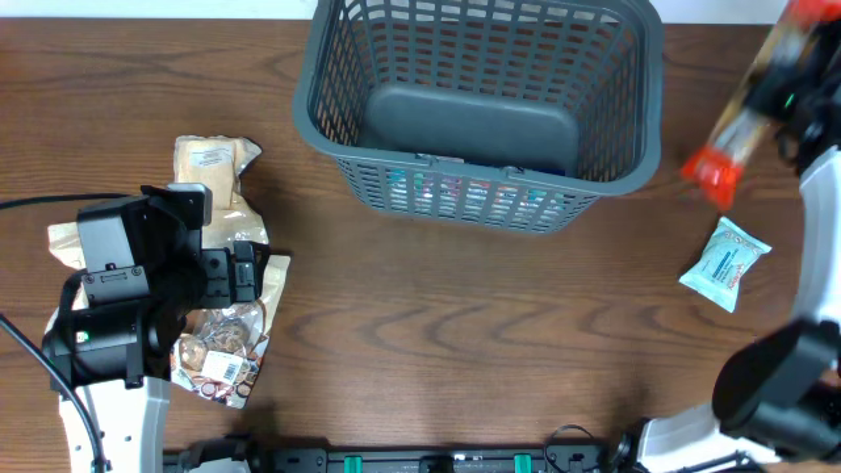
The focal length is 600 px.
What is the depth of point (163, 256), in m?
0.527
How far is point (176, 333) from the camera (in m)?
0.496
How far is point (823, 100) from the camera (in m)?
0.569
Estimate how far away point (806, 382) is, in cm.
43.6
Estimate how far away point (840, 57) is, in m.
0.574
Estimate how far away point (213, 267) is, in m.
0.614
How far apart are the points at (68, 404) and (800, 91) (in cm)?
74.0
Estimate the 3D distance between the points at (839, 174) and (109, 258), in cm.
60.4
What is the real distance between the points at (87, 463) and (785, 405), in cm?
50.8
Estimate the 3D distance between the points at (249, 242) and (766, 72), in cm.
60.4
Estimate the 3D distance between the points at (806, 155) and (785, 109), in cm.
12.7
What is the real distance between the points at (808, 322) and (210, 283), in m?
0.529
